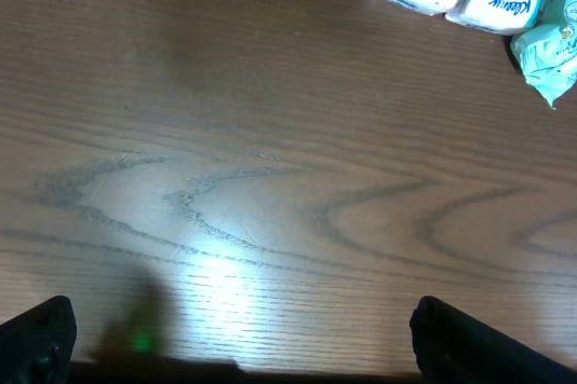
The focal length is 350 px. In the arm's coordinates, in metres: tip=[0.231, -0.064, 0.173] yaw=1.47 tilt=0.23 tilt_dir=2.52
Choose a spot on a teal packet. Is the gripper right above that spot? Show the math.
Teal packet: pixel (548, 46)
Where the gripper would land: (211, 179)
Gap right in the image ≈ 0.237 m
Gap up in the image ≈ 0.098 m
Image right, in the arm's axes = (cos(yaw), sin(yaw)) = (cos(1.47), sin(1.47)) = (0.101, 0.995)
Image up, in the arm's axes = (-sin(yaw), cos(yaw)) = (-0.995, 0.101)
Move = gap right × image right + gap up × image up = 0.237 × (0.101, 0.995) + 0.098 × (-0.995, 0.101) = (-0.074, 0.246) m
Target = tip + move = (0.231, -0.064) + (-0.074, 0.246) = (0.157, 0.182) m
Length of the move = √((-0.074)² + 0.246²) = 0.257 m
Lined up (within 0.02 m)? 0.257 ≥ 0.02, so no
